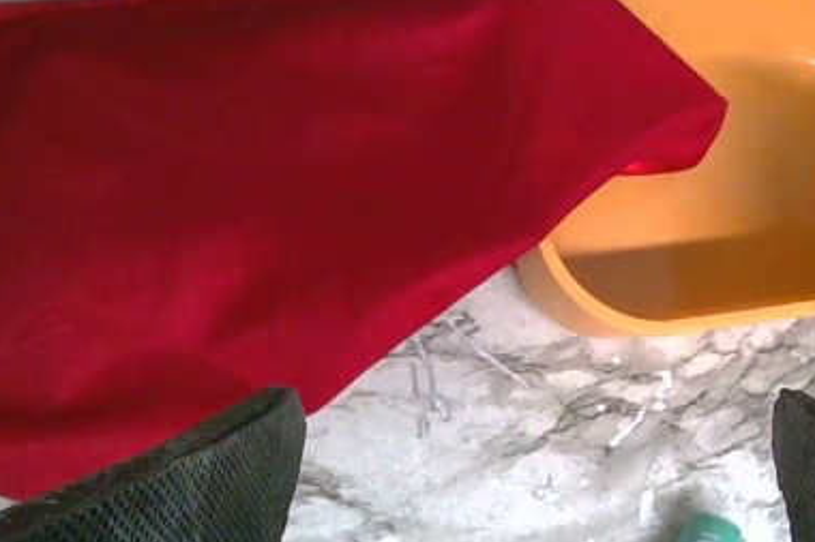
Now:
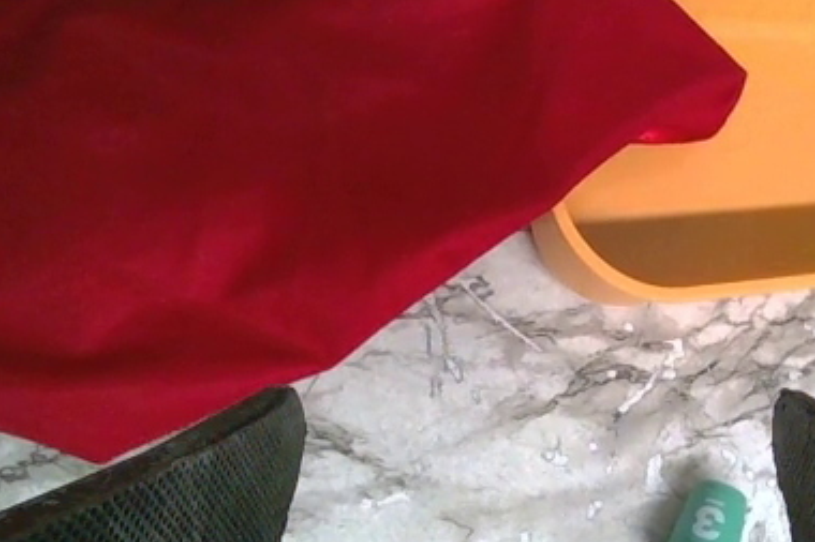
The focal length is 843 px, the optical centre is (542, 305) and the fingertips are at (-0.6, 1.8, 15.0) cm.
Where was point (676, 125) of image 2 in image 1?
[660, 155]
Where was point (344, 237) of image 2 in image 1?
[328, 277]
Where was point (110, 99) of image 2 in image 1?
[84, 143]
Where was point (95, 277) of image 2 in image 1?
[70, 325]
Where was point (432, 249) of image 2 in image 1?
[417, 286]
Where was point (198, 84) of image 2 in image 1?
[174, 125]
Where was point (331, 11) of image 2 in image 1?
[309, 49]
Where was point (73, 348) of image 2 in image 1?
[49, 399]
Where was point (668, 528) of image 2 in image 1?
out of view
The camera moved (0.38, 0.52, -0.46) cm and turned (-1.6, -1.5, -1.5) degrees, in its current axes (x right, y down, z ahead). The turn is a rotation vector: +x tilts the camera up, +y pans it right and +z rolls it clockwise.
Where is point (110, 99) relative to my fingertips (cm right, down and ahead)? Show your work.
In image 1: (84, 143)
Lens distortion: small, but the shift is too small to rely on once the turn is undone
Depth ≈ 31.7 cm
Right of the camera ≈ -16.4 cm
Down from the camera ≈ -7.8 cm
From the fingertips = (right, down, depth) − fingertips = (-16.4, -7.8, 31.7) − (-0.6, 1.8, 15.0) = (-15.8, -9.6, 16.7) cm
Between the fingers? no
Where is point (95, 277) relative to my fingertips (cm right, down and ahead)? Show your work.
In image 1: (70, 325)
Lens distortion: small, but the shift is too small to rely on once the turn is undone
Depth ≈ 31.1 cm
Right of the camera = (x − centre x) × depth ÷ focal length = (95 − 542) × 31.1 ÷ 843 = -16.5 cm
Down from the camera = (y − centre y) × depth ÷ focal length = (277 − 305) × 31.1 ÷ 843 = -1.0 cm
From the fingertips = (right, down, depth) − fingertips = (-16.5, -1.0, 31.1) − (-0.6, 1.8, 15.0) = (-15.9, -2.8, 16.1) cm
Between the fingers? no
